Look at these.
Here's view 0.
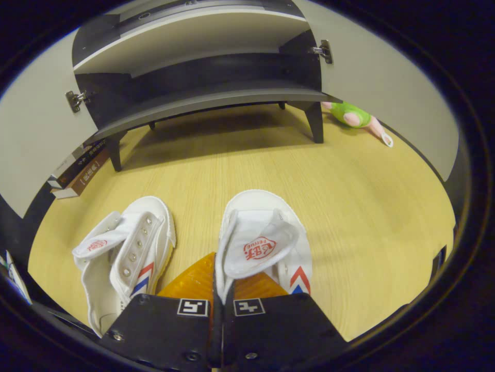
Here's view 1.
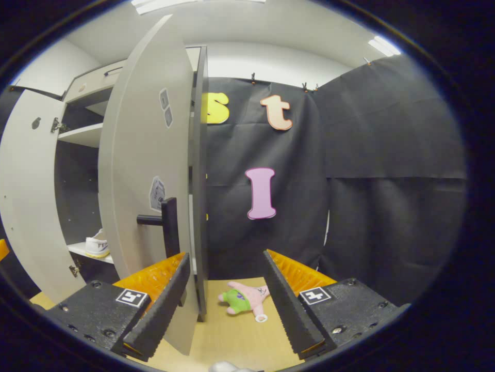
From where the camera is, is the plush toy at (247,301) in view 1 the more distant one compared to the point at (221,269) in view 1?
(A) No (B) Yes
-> (A) No
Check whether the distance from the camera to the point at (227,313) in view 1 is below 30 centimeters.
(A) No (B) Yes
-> (A) No
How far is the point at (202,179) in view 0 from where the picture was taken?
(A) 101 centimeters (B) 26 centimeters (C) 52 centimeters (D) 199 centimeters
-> (B) 26 centimeters
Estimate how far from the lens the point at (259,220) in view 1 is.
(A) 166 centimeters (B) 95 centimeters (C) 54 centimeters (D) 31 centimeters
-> (B) 95 centimeters
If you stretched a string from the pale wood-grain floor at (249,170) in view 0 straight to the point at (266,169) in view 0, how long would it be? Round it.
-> 3 centimeters
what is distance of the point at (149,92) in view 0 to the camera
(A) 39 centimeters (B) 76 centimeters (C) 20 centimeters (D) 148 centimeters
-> (A) 39 centimeters
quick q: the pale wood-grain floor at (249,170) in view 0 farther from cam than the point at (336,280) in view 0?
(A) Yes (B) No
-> (A) Yes
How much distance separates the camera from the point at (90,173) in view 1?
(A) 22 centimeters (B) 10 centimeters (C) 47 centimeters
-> (C) 47 centimeters
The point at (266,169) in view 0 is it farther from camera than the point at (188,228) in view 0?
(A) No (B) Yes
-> (B) Yes
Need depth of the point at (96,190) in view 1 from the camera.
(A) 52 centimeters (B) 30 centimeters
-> (A) 52 centimeters
